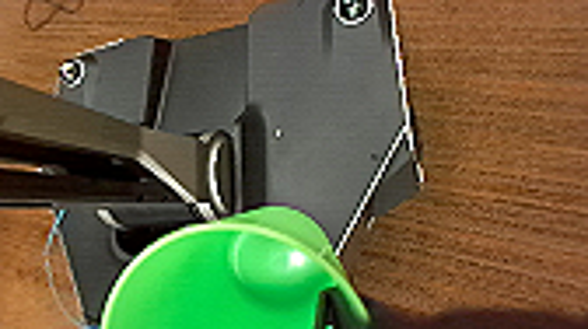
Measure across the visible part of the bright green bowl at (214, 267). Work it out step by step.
Physical size ≈ 8.9 cm
Edge pixels: (127, 267), (341, 267)
Apparent size = 341 − 127 = 214 px
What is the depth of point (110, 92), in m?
0.583
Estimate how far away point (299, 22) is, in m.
0.490
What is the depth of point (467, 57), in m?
0.674
